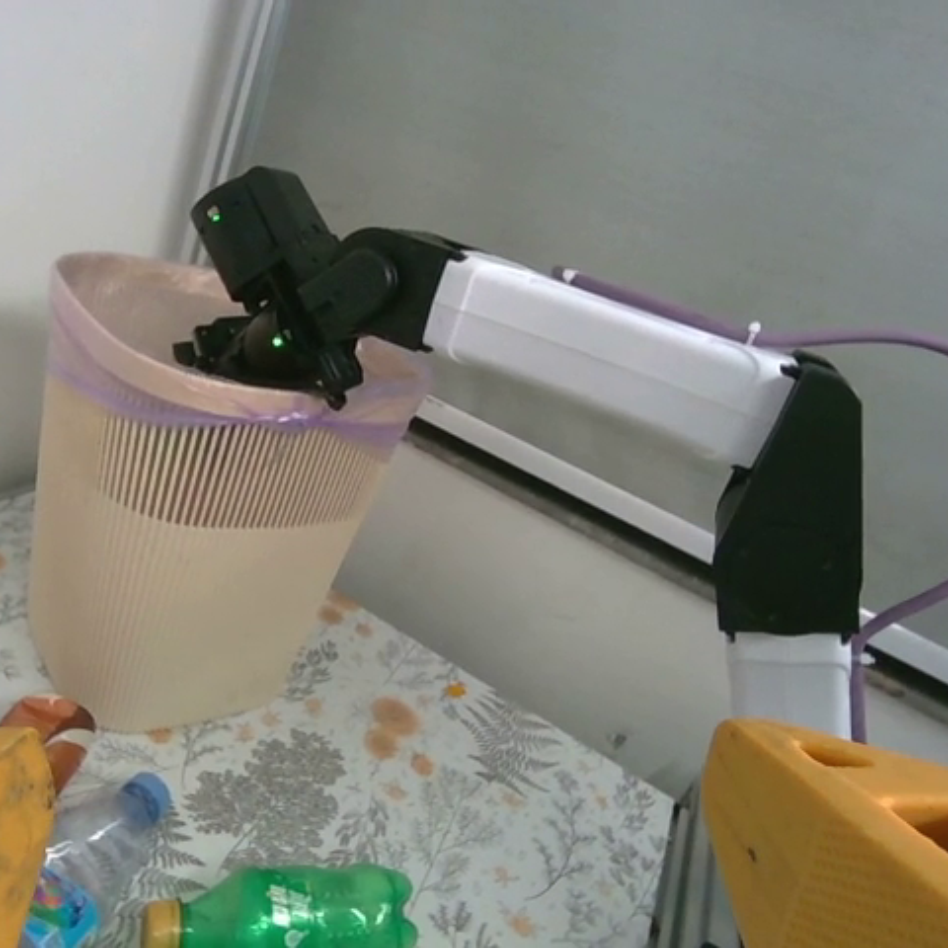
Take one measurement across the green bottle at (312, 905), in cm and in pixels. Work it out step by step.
Real size ≈ 13.7 cm
Edge pixels: (176, 905), (405, 905)
Size in pixels = 405 - 176 = 229 px
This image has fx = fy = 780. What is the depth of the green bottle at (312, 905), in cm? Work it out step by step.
Depth = focal length · real size / size in pixels = 780 · 13.7 / 229 = 46.7 cm
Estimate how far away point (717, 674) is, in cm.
81.9
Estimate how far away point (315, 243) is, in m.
0.460
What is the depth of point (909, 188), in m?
0.636
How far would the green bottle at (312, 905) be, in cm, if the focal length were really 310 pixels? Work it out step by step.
Depth = focal length · real size / size in pixels = 310 · 13.7 / 229 = 18.5 cm
